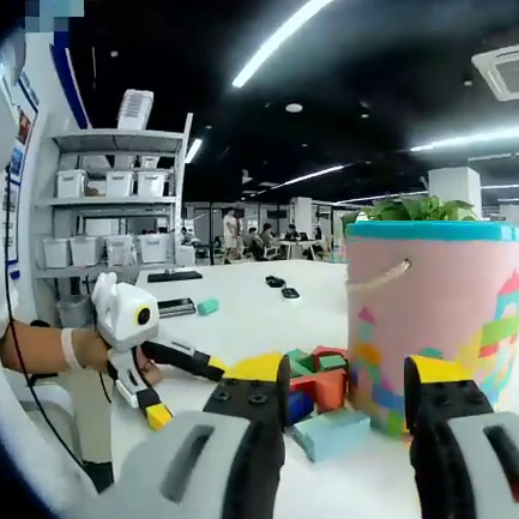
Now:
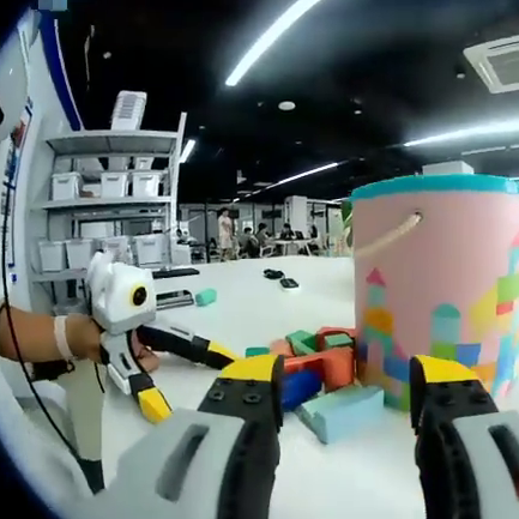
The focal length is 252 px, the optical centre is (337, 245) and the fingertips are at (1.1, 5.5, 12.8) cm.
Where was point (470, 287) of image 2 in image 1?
[456, 330]
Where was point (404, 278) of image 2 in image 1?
[393, 319]
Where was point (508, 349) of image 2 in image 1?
[492, 386]
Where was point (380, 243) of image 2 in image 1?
[371, 284]
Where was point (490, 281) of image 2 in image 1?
[476, 325]
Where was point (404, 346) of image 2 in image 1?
[391, 380]
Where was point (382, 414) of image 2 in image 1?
[369, 438]
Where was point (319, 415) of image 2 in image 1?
[309, 436]
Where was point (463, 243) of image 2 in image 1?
[449, 292]
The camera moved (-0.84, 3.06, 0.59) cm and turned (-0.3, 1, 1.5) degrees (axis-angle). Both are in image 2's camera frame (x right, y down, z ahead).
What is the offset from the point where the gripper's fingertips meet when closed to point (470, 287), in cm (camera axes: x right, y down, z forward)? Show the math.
Same point in image 1: (456, 330)
Lens distortion: too large to triangulate
Depth ~ 15.7 cm
Right of the camera ~ 9.3 cm
Down from the camera ~ 2.9 cm
From the fingertips = (right, down, depth) - fingertips = (9.3, 2.9, 15.7) - (1.1, 5.5, 12.8) = (8.2, -2.6, 2.9) cm
Would the fingertips close on that exact spot? no
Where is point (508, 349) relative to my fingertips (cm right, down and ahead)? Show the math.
Same point in image 1: (492, 386)
Lens distortion: too large to triangulate
Depth ~ 15.8 cm
Right of the camera ~ 14.0 cm
Down from the camera ~ 8.5 cm
From the fingertips = (right, down, depth) - fingertips = (14.0, 8.5, 15.8) - (1.1, 5.5, 12.8) = (12.9, 3.0, 3.0) cm
Would the fingertips close on that exact spot? no
